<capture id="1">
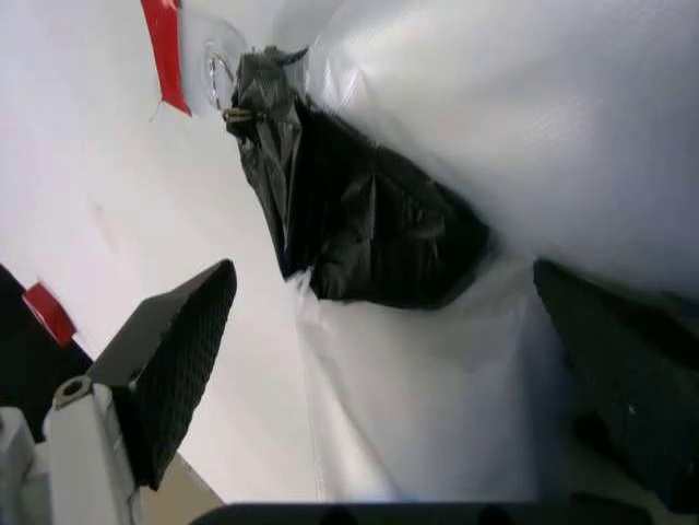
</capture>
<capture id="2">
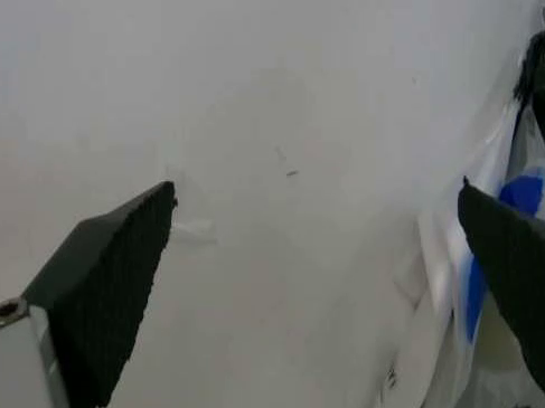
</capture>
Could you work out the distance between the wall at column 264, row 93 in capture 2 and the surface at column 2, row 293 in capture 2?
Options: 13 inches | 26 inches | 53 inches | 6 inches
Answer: 13 inches
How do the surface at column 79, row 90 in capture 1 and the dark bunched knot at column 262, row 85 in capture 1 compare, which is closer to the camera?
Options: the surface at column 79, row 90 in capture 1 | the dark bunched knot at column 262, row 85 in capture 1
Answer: the dark bunched knot at column 262, row 85 in capture 1
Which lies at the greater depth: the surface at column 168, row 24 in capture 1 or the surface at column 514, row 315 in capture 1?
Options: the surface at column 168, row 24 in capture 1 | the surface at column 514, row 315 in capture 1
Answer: the surface at column 168, row 24 in capture 1
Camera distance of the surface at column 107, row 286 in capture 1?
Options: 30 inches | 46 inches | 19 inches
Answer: 19 inches
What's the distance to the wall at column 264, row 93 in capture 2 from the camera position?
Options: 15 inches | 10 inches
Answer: 15 inches
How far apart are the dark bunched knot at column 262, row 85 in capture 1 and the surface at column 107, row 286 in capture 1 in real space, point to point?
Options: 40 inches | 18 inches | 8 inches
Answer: 18 inches
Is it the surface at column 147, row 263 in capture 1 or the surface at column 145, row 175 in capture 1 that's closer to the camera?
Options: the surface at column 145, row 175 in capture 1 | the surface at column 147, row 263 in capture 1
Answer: the surface at column 145, row 175 in capture 1
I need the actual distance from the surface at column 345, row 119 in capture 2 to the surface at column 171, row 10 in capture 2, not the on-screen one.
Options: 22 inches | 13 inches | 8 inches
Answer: 8 inches
